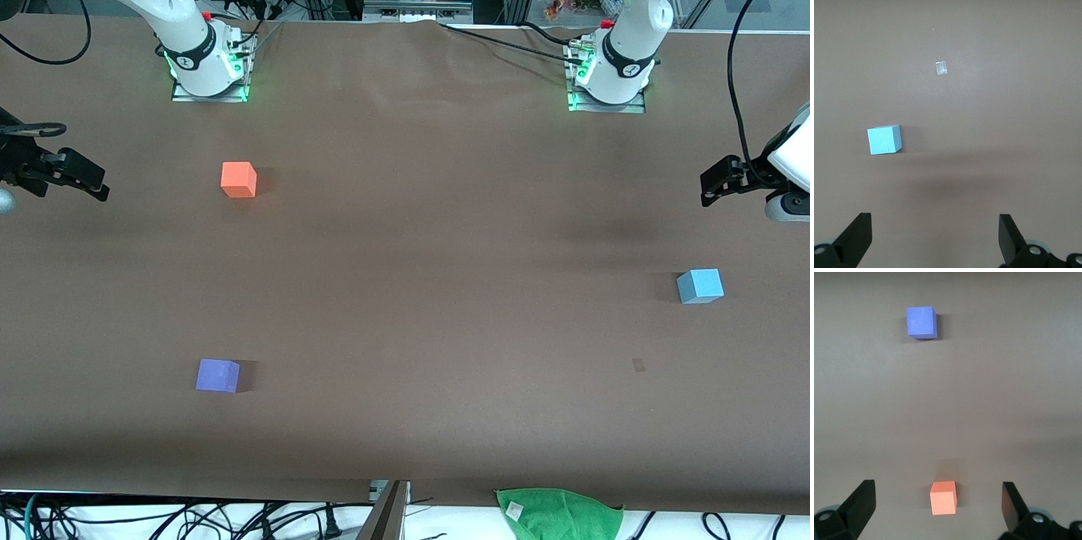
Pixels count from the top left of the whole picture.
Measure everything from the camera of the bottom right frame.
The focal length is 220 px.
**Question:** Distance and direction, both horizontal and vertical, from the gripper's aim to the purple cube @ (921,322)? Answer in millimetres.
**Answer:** left 62mm / up 212mm

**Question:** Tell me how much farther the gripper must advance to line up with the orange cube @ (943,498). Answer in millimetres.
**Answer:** about 369mm

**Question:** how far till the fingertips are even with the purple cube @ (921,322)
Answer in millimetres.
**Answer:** about 352mm

